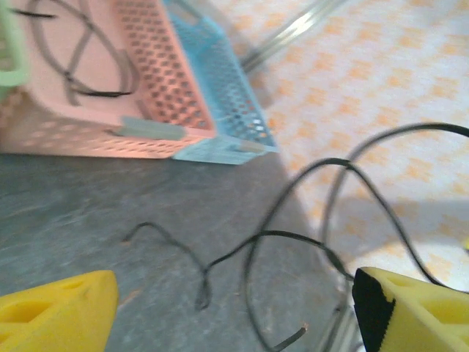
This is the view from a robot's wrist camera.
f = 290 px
> sideways move needed to align with the green basket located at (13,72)? (Unit: meters) Return JSON. Positive means left.
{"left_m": 0.134}
> What's the depth of the green basket in this frame? (Unit: meters) Return JSON.
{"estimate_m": 0.172}
